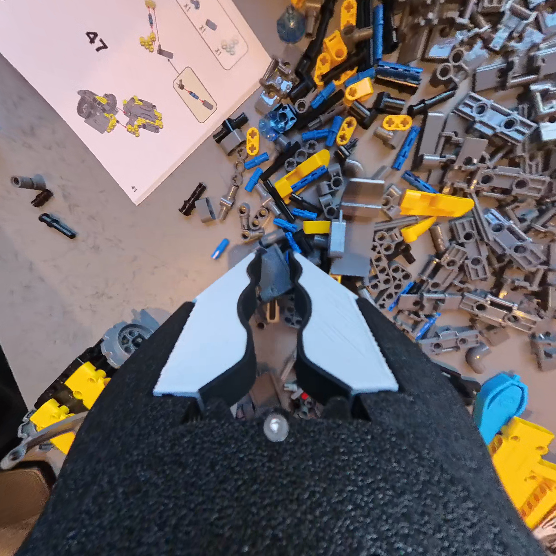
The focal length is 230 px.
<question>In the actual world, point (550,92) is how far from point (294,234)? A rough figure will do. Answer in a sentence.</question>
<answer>The direct distance between point (550,92) and point (294,234) works out to 15cm.</answer>
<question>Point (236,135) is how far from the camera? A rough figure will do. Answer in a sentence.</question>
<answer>The photo places point (236,135) at a depth of 14cm.</answer>
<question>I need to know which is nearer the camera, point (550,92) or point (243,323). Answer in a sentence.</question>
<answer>Between point (550,92) and point (243,323), the one closer to the camera is point (243,323).</answer>
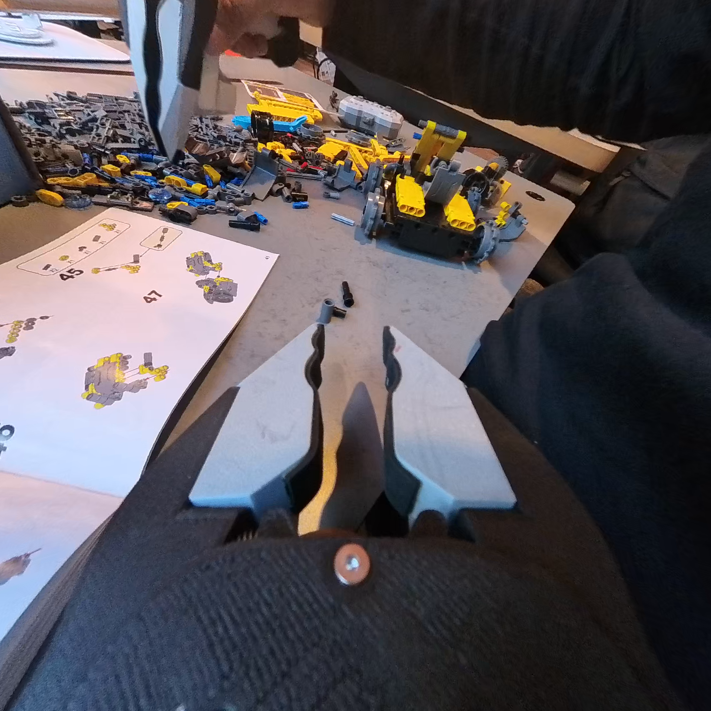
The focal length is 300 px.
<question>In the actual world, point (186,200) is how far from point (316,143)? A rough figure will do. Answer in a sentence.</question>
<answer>The direct distance between point (186,200) and point (316,143) works out to 24cm.</answer>
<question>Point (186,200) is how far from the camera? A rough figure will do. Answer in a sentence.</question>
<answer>The photo places point (186,200) at a depth of 25cm.</answer>
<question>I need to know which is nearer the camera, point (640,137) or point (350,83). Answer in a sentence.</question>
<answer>Between point (640,137) and point (350,83), the one closer to the camera is point (640,137).</answer>
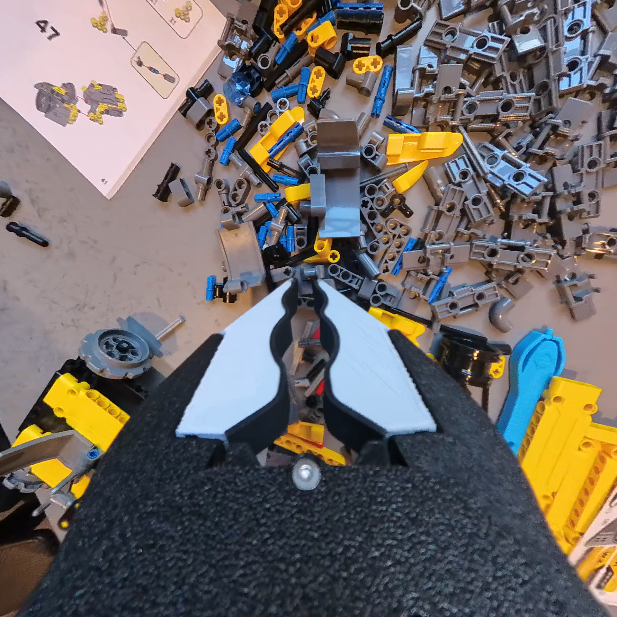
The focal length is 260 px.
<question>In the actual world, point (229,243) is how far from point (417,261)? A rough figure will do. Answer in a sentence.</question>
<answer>The direct distance between point (229,243) and point (417,261) works out to 11cm.</answer>
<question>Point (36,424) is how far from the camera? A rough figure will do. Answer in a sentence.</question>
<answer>The photo places point (36,424) at a depth of 17cm.</answer>
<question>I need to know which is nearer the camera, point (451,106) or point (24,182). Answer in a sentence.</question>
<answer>Between point (451,106) and point (24,182), the one closer to the camera is point (451,106).</answer>
